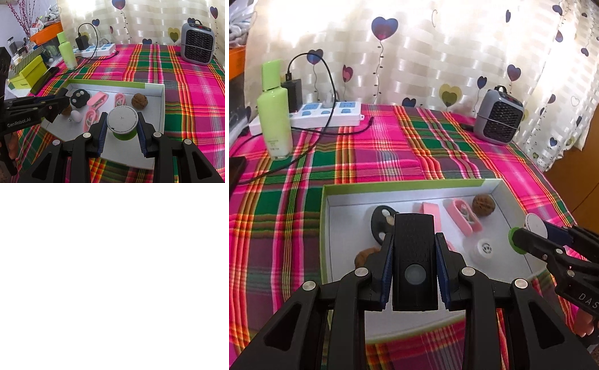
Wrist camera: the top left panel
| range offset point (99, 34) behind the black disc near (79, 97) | 298 millimeters |
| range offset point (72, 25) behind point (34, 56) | 99 millimeters |
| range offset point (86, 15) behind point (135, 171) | 326 millimeters |
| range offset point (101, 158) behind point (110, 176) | 24 millimeters |
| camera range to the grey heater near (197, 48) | 213 millimeters |
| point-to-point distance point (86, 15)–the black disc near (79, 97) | 484 millimeters |
